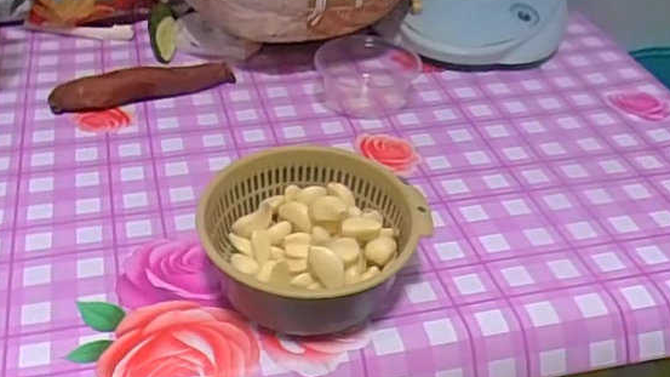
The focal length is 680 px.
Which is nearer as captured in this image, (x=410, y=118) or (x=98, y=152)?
(x=98, y=152)

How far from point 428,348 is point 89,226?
29.2 cm

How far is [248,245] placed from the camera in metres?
0.523

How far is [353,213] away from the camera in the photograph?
51.0 cm

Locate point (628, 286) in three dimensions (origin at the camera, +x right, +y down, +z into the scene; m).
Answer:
(0.227, 0.077, 0.549)

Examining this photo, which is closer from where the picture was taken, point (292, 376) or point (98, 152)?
point (292, 376)

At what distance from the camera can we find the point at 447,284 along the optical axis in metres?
0.536

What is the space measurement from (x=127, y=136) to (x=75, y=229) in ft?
0.442

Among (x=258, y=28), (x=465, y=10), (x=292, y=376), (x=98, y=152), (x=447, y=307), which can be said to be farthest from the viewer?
(x=465, y=10)

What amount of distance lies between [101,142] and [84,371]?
0.869 feet

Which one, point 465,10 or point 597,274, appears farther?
point 465,10

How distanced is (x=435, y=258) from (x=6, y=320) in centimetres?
32.9

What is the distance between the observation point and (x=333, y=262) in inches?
18.40

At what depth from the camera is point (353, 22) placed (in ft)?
2.460

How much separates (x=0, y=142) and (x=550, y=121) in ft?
1.836

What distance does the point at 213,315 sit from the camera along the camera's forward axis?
49.4 centimetres

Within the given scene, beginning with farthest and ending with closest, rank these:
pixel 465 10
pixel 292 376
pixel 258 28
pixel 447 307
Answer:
pixel 465 10 → pixel 258 28 → pixel 447 307 → pixel 292 376

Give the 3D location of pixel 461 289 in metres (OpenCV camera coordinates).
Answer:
(0.096, 0.078, 0.533)

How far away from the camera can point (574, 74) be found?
32.63 inches

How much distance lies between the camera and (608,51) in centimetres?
89.1

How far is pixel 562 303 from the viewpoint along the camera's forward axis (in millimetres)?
530

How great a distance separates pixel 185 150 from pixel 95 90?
0.396 ft

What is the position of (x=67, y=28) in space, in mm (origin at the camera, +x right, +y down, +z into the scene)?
(-327, -195, 811)
